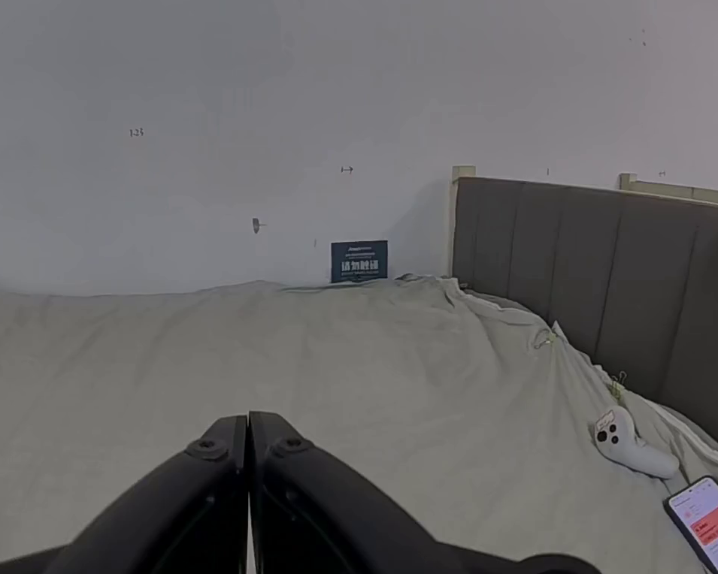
1. Estimate the distance that separates the spot at <177, 424> and the spot at <525, 521>. Give it in feet. Return JSON.
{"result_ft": 1.5}
2. How far do you reckon the spot at <528, 80> is from the spot at <530, 173>, in feet? Return JSON.
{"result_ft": 1.0}
3. camera to the spot at <237, 206> distance pls
Give it in feet. Return JSON.
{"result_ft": 3.8}
4. How far does the camera sit from the spot at <528, 80>, in feet? Return JSON.
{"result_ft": 4.3}
5. Need depth of the spot at <525, 521> from the camera. Give it in feet. Return JSON.
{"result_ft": 1.3}
